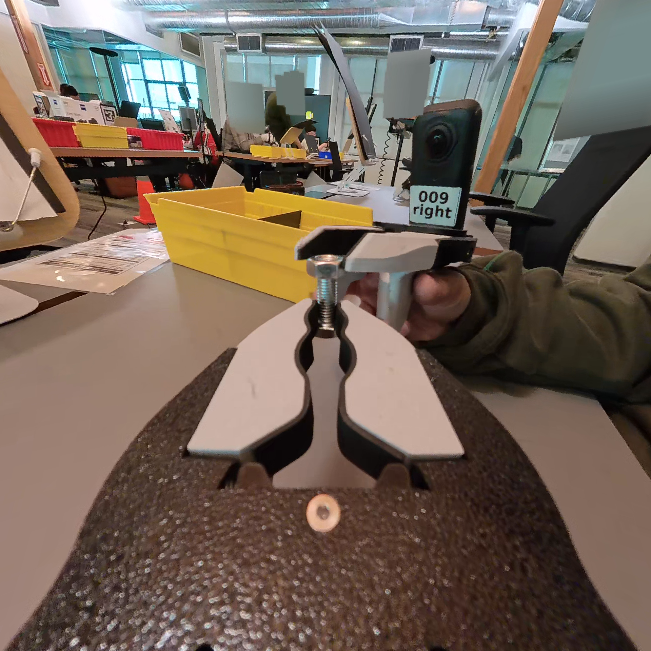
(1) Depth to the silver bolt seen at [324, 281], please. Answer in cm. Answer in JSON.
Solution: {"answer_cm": 12}
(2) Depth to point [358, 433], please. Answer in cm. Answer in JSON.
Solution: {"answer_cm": 7}
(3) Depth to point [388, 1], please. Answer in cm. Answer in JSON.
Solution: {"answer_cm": 395}
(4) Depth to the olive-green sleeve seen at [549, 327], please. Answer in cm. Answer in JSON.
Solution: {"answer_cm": 26}
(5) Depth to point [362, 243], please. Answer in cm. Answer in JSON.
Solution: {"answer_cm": 13}
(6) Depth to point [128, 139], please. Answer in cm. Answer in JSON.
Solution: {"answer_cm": 167}
